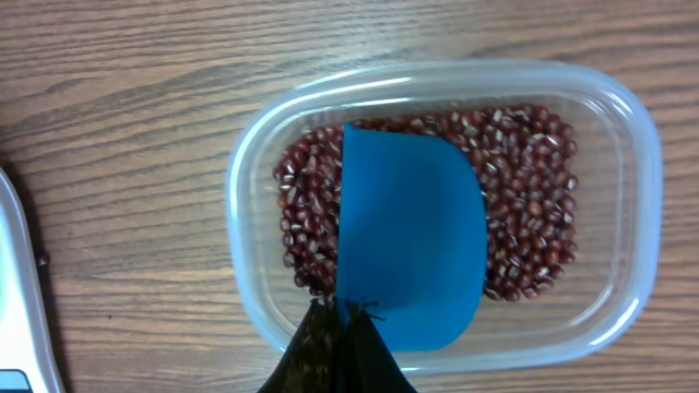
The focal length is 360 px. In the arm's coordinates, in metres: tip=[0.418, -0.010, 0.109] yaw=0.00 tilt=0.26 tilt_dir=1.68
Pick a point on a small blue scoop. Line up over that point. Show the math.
Small blue scoop: at (413, 234)
Spot straight below the gripper: (353, 219)
Gap right in the picture ≈ 0.021 m
Gap up in the picture ≈ 0.019 m (measured parallel to the ground, though from here the point appears below the landing spot)
Picture right, in the arm's axes = (cos(yaw), sin(yaw)) = (cos(0.00), sin(0.00)) = (1.000, 0.000)
Picture up, in the arm's axes = (-sin(yaw), cos(yaw)) = (0.000, 1.000)
Move = gap right × picture right + gap up × picture up = 0.021 × (1.000, 0.000) + 0.019 × (0.000, 1.000) = (0.021, 0.019) m
New position = tip + move = (0.418, -0.010) + (0.021, 0.019) = (0.439, 0.009) m
Distance to move = √(0.021² + 0.019²) = 0.028 m
Lined up before the move (within 0.02 m)? 0.028 ≥ 0.02, so no
